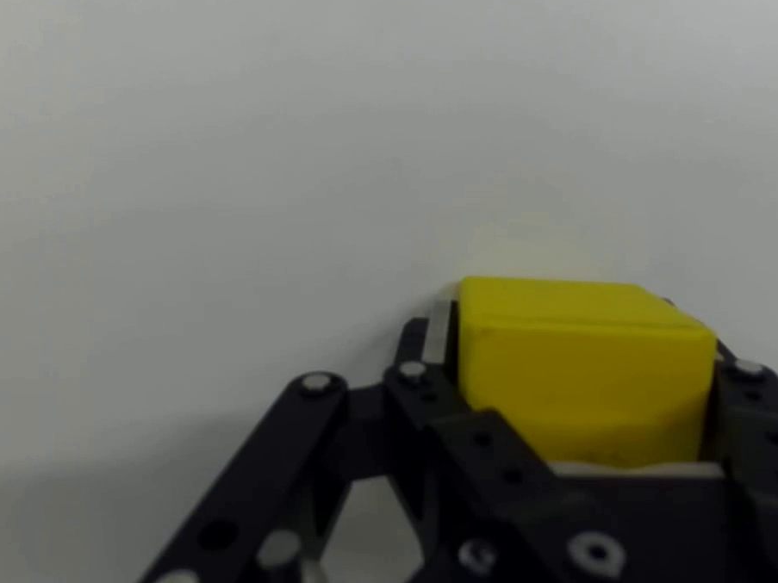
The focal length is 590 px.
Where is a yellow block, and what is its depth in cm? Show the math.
Pixel: (587, 385)
Endpoints: (458, 365), (712, 382)
Size in the image = sqrt((712 - 458)^2 + (382 - 365)^2) = 255 px
True size: about 5.3 cm
Distance = focal length * true size / size in the image = 590 * 5.3 / 255 = 12.3 cm
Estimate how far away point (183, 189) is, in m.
0.16
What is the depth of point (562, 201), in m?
0.17
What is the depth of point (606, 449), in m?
0.13
